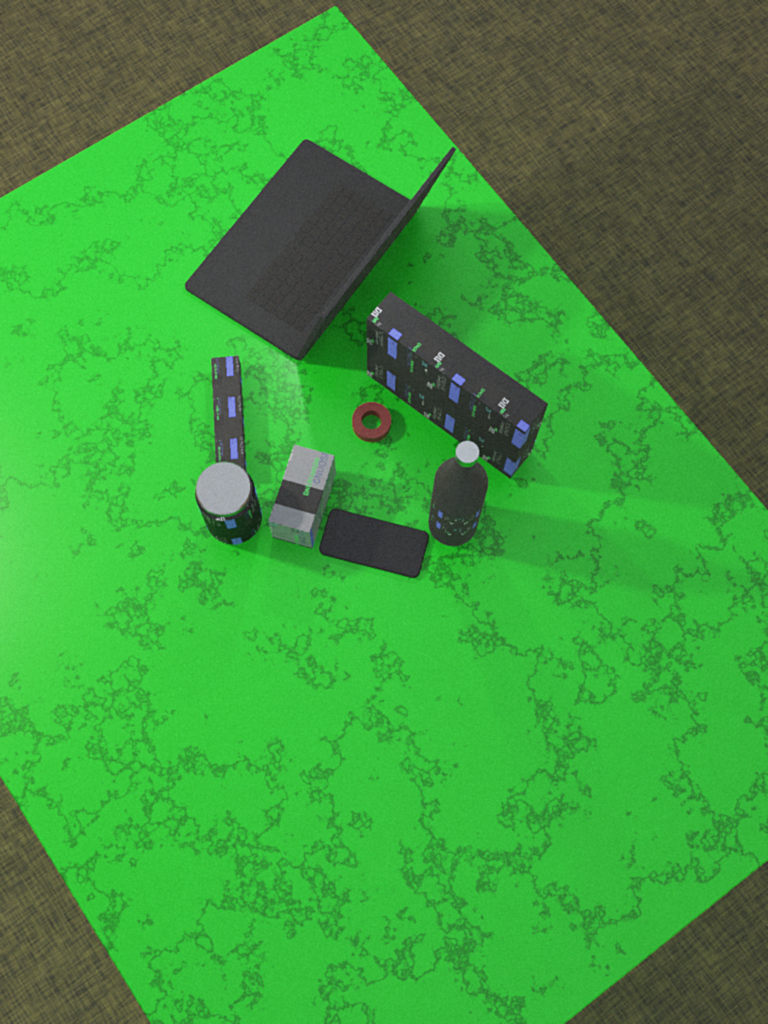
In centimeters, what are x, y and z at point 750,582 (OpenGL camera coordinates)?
(55.5, -10.7, -183.9)

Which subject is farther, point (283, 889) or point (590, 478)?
point (590, 478)

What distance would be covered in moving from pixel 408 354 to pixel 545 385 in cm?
28.6

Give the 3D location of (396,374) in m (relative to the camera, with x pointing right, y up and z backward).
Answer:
(0.019, 0.210, -1.854)

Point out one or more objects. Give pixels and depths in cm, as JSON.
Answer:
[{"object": "jar", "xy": [228, 502], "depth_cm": 172.1}]

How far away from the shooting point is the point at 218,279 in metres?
1.98

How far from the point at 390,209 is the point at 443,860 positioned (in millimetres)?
1046

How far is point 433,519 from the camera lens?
1791 millimetres

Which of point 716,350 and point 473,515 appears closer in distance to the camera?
point 473,515

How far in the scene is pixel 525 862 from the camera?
1.71m

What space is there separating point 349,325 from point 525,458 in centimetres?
36.2

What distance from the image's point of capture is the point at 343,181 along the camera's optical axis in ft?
6.69

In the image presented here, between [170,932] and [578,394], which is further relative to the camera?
[578,394]

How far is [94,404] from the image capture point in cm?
192.1

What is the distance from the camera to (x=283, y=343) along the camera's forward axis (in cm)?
194.4

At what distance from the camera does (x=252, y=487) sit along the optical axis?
174.6cm

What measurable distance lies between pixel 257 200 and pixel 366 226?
0.19 meters

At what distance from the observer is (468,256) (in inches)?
79.17
